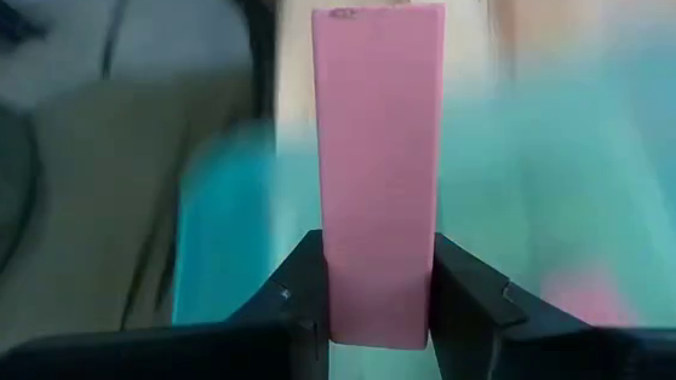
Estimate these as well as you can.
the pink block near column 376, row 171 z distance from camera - 7.8 cm
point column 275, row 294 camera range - 7.1 cm
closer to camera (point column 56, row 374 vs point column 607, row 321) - point column 56, row 374
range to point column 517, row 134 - 18.4 cm
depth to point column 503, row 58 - 19.9 cm
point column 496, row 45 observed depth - 20.3 cm
